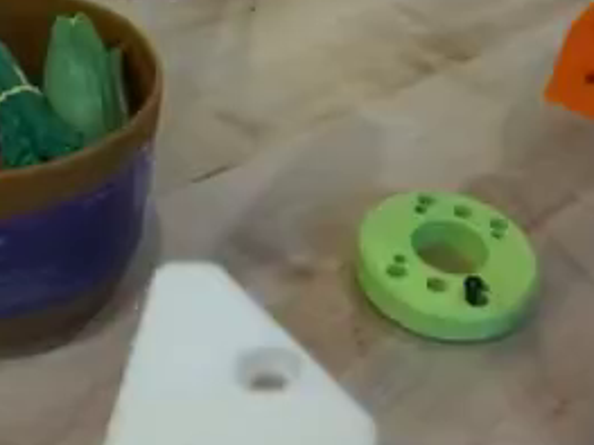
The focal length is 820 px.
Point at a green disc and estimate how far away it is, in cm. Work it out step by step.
Position in the image: (446, 254)
Endpoints: (357, 266), (536, 266)
Size in the image = 536 − 357 = 179 px
Physical size ≈ 8.7 cm
Distance from the camera = focal length × physical size / size in the image = 820 × 8.7 / 179 = 39.9 cm
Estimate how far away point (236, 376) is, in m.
0.108
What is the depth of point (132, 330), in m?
0.350
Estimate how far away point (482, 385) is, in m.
0.360
